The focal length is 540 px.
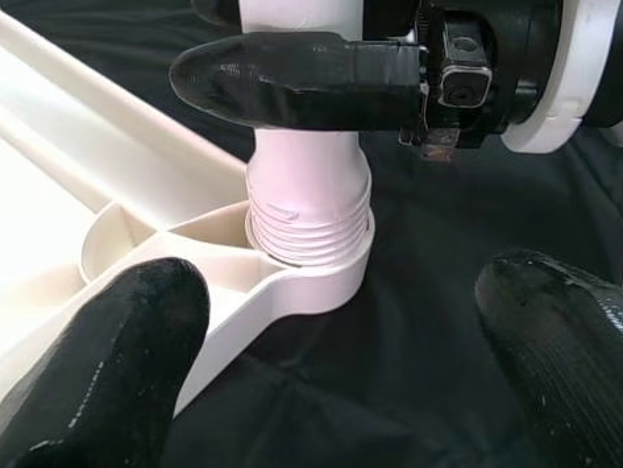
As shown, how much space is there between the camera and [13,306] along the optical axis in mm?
219

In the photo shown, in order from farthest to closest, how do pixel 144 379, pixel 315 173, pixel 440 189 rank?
pixel 440 189 → pixel 315 173 → pixel 144 379

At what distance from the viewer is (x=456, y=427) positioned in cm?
20.7

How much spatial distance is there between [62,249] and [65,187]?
0.037 m

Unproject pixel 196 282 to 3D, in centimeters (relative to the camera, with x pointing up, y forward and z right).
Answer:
(-0.9, 9.5, -2.0)

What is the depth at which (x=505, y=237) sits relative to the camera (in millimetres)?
260

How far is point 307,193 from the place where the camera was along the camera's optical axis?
0.204 metres

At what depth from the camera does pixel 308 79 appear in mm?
127

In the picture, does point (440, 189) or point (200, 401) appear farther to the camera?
point (440, 189)

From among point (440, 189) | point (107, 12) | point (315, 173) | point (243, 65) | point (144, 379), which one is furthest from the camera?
point (107, 12)

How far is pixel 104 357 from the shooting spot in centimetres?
6.5

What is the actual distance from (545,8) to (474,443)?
0.496 ft

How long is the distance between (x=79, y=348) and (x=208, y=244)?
0.160 meters

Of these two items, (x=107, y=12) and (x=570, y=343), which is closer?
(x=570, y=343)

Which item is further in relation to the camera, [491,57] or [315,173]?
[315,173]

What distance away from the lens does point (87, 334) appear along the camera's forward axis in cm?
6.8

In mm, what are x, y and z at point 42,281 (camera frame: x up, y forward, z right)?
(-20, 224, -114)

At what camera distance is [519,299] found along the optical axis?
0.283 ft

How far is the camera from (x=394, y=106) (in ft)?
0.432

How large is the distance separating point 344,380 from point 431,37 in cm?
14.0

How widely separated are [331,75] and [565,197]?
194 millimetres

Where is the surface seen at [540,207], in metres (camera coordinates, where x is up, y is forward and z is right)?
(0.013, 0.271, 0.114)

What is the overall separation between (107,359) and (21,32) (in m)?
0.299
